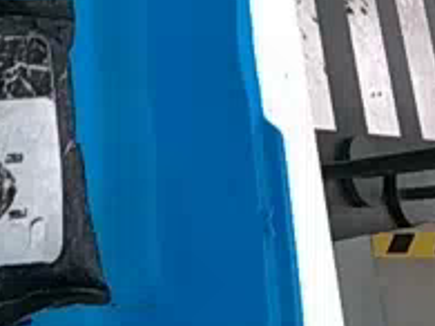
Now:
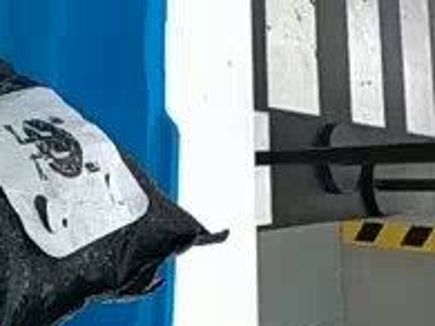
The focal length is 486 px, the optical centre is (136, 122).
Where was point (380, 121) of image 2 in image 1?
[395, 131]
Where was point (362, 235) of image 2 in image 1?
[394, 247]
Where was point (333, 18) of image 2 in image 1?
[338, 35]
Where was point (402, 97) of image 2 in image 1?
[413, 105]
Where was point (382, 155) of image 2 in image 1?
[410, 162]
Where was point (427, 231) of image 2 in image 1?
out of view
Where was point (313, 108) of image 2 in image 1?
[329, 124]
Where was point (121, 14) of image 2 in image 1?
[211, 32]
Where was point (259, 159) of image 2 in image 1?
hidden
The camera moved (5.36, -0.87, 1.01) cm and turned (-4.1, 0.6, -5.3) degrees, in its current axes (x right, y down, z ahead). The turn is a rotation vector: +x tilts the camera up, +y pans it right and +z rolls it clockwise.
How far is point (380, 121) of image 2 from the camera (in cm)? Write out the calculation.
In image 1: (395, 131)
Lens distortion: small
Corrected for the turn = (395, 131) rotated by (4.1, -0.6, 5.3) degrees = (388, 120)
Disparity in x = 388 - 380 = 8 px, too small to triangulate
Estimated depth: about 255.1 cm
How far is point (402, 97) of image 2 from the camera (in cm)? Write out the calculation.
In image 1: (413, 105)
Lens distortion: small
Corrected for the turn = (413, 105) rotated by (4.1, -0.6, 5.3) degrees = (409, 96)
Disparity in x = 409 - 402 = 7 px, too small to triangulate
Estimated depth: about 281.9 cm
